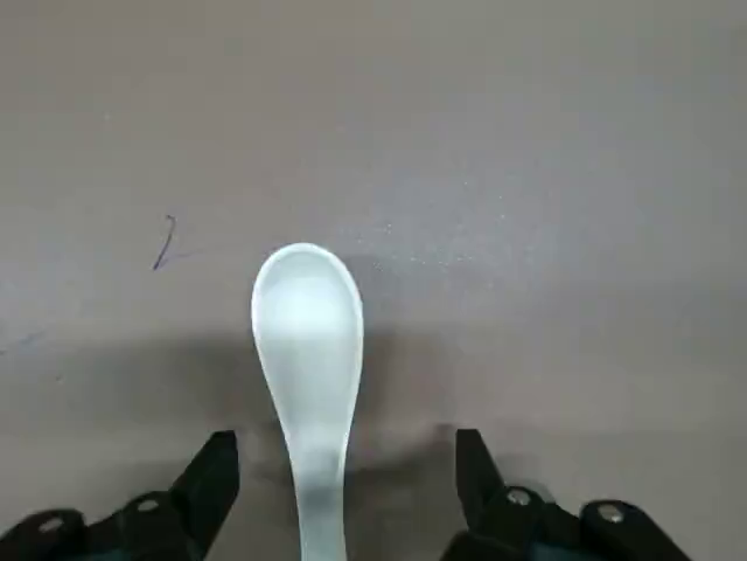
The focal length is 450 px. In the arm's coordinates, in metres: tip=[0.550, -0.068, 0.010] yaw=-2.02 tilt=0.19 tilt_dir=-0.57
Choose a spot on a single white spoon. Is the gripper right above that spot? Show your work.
Single white spoon: pixel (306, 364)
Spot straight below the gripper: (350, 440)
Gap right in the image ≈ -0.014 m
Gap up in the image ≈ 0.027 m
Image right, in the arm's axes = (cos(yaw), sin(yaw)) = (cos(-2.02), sin(-2.02)) = (-0.434, -0.901)
Image up, in the arm's axes = (-sin(yaw), cos(yaw)) = (0.901, -0.434)
Move = gap right × image right + gap up × image up = -0.014 × (-0.434, -0.901) + 0.027 × (0.901, -0.434) = (0.030, 0.001) m
Target = tip + move = (0.550, -0.068) + (0.030, 0.001) = (0.580, -0.067) m
Length of the move = √(0.030² + 0.001²) = 0.030 m
Lined up (within 0.02 m)? 0.030 ≥ 0.02, so no
